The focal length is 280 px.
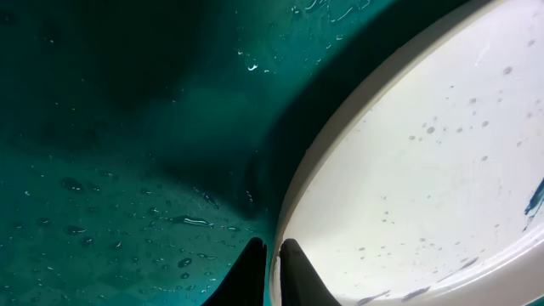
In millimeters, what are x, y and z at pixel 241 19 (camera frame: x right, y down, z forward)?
(-8, -32, 66)

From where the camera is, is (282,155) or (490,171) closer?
(282,155)

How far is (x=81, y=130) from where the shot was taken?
0.071 metres

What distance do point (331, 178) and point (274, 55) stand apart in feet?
0.150

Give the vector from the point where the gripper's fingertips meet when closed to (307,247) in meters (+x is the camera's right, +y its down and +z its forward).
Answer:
(0.015, 0.005, 0.017)

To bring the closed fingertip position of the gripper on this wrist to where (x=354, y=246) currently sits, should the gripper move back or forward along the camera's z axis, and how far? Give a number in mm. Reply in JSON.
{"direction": "forward", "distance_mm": 26}

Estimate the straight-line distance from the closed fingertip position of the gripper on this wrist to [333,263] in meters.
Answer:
0.044

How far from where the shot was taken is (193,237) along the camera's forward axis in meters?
0.102

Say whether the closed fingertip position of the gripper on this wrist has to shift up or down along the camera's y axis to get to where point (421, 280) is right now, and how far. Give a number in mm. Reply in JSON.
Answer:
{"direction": "down", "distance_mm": 40}

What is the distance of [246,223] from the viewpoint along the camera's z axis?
0.343 feet

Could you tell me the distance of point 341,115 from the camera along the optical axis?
8.4 centimetres

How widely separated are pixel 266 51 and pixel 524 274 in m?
0.216

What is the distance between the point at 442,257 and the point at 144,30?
17.3 cm

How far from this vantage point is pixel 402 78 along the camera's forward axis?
80mm

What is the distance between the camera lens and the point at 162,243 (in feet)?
0.330

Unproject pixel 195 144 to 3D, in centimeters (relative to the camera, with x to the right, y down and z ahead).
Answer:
(-2.3, -0.3, 8.1)

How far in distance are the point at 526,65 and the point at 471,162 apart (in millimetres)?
39

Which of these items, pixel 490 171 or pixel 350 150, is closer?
pixel 350 150

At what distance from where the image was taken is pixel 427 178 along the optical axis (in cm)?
10.9

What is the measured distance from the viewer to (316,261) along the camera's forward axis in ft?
0.395

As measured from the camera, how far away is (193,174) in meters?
0.087

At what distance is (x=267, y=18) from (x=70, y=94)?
0.051m

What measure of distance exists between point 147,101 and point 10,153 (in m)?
0.038

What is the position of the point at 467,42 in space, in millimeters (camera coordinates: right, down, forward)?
(56, -32, 79)
